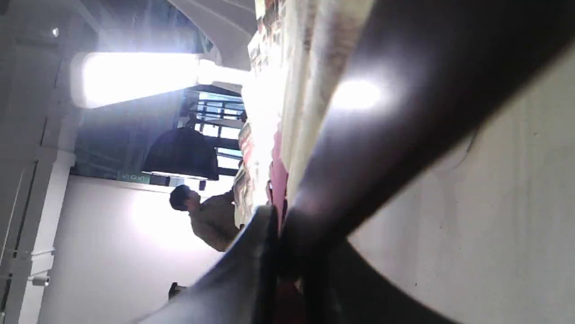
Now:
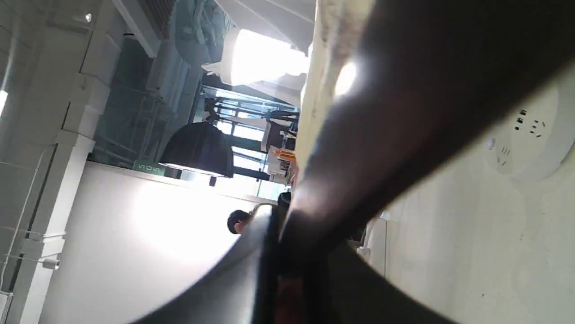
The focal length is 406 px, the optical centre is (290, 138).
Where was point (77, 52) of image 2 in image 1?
[49, 66]
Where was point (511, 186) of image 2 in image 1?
[433, 176]
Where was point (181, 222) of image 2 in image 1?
[170, 229]
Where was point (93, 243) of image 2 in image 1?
[82, 257]
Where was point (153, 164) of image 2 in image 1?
[138, 172]
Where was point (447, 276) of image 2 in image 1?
[390, 267]
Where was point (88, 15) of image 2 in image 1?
[55, 30]
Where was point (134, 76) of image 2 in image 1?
hidden
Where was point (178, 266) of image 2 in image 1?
[170, 272]
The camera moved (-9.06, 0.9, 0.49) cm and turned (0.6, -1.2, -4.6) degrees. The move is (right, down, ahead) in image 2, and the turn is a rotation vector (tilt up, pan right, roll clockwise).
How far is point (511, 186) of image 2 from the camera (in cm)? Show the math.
Match in image 1: (433, 176)
Lens distortion: small
Corrected for the turn = (433, 176) rotated by (-0.6, 1.2, 4.6) degrees = (439, 192)
Parallax in x = 439 - 511 = -72 px
Pixels from centre = 439 - 290 = 149 px
Depth = (focal length * move right - pixels from centre * move ahead) / parallax = (406 * (-9.06) - 149 * 0.49) / (-72) = (-3678.36 - 73.01) / (-72) = -3751.37 / (-72) = 52.1 cm
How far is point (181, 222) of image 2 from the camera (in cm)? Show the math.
Match in image 1: (170, 229)
Lens distortion: small
Corrected for the turn = (170, 229) rotated by (-0.6, 1.2, 4.6) degrees = (172, 223)
Parallax in x = 172 - 181 = -9 px, too small to triangulate
Depth by eye ≈ 394.6 cm
